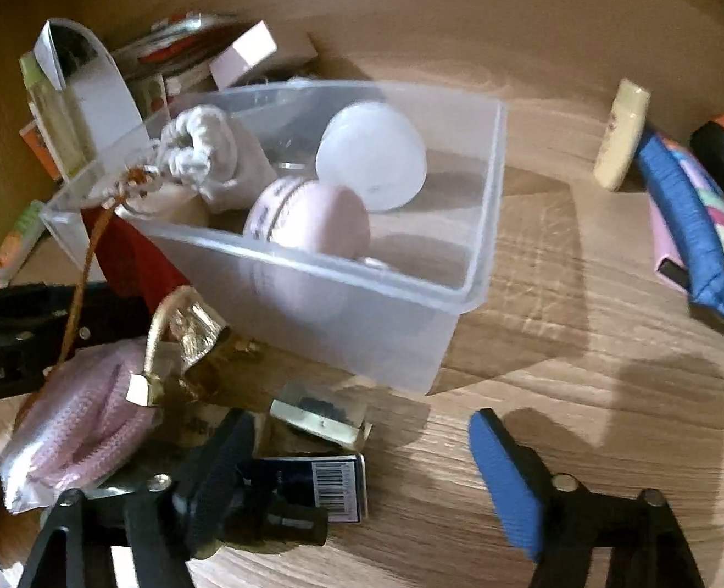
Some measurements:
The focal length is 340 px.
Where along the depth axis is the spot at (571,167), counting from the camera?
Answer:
Approximately 252 mm.
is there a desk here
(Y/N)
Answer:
Y
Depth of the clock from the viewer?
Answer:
The camera can't see the clock from here.
